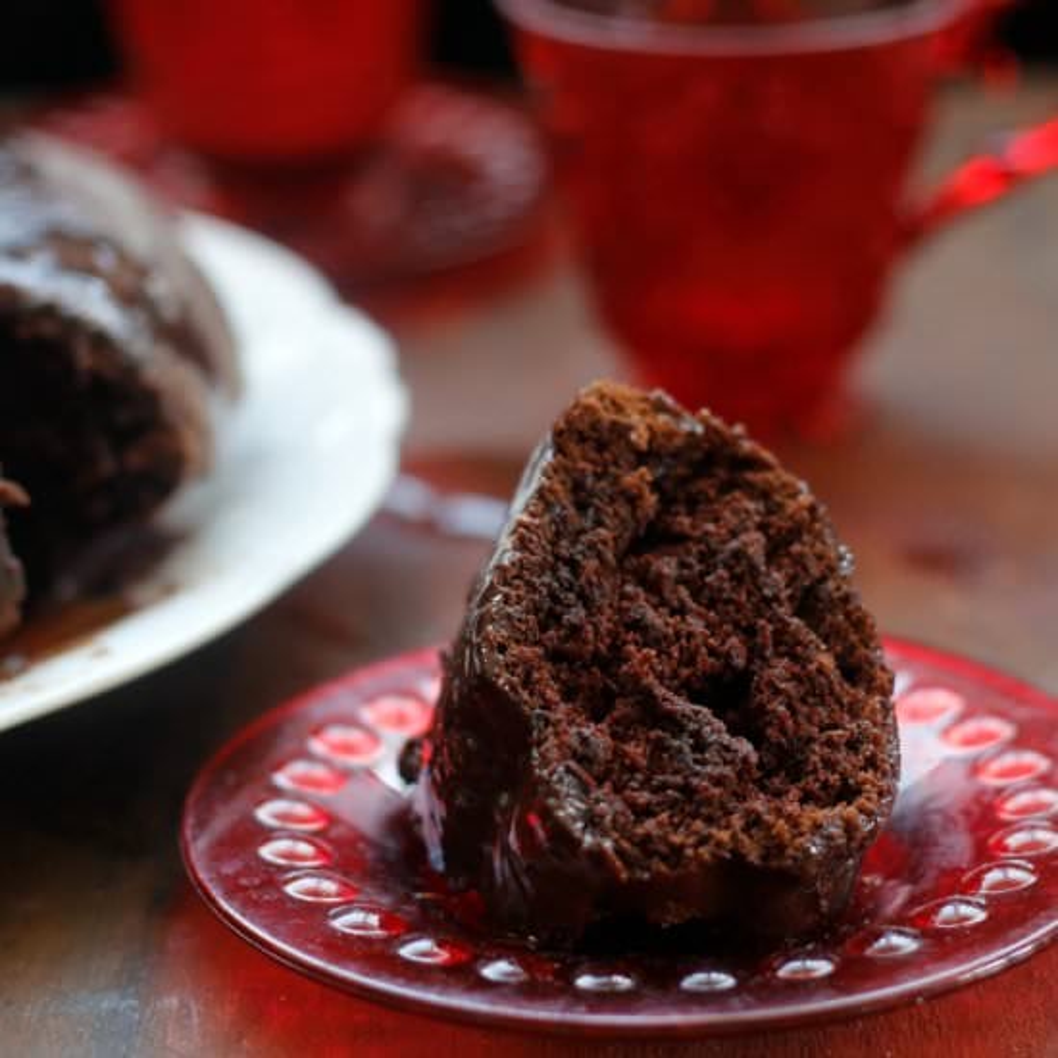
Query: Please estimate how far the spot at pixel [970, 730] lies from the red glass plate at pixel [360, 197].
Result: Taking depth into account, the spot at pixel [970, 730] and the red glass plate at pixel [360, 197] are 39.2 centimeters apart.
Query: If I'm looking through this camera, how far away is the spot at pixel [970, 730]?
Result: The spot at pixel [970, 730] lies at roughly 50.5 centimeters from the camera.
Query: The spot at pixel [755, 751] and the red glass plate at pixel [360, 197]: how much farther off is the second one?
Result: The red glass plate at pixel [360, 197] is farther from the camera than the spot at pixel [755, 751] by 38.8 centimeters.
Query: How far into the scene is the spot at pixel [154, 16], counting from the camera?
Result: The spot at pixel [154, 16] sits 80.4 centimeters from the camera.
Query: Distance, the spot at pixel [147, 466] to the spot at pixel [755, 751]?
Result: The distance separating the spot at pixel [147, 466] and the spot at pixel [755, 751] is roughly 16.4 centimeters.
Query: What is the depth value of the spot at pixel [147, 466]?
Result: The spot at pixel [147, 466] sits 58.2 centimeters from the camera.
